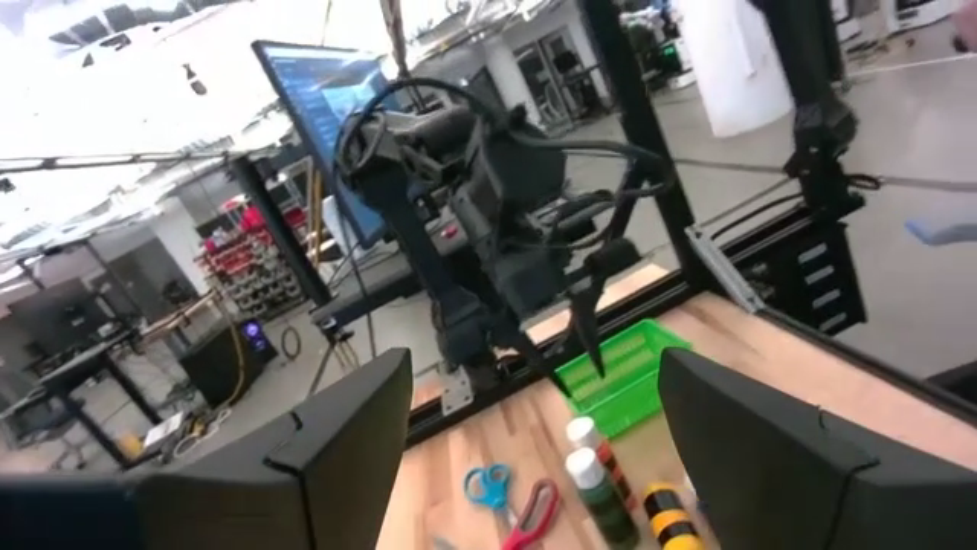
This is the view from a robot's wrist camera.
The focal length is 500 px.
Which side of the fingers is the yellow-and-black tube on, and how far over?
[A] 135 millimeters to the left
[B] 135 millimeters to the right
[B] 135 millimeters to the right
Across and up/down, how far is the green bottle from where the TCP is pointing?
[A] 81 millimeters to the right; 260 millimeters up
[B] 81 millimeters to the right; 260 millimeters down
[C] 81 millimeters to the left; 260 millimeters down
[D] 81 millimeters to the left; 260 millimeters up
[B] 81 millimeters to the right; 260 millimeters down
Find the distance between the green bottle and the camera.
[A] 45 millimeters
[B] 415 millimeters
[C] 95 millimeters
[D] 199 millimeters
[B] 415 millimeters
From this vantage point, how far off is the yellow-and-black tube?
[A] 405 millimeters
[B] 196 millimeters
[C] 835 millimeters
[A] 405 millimeters
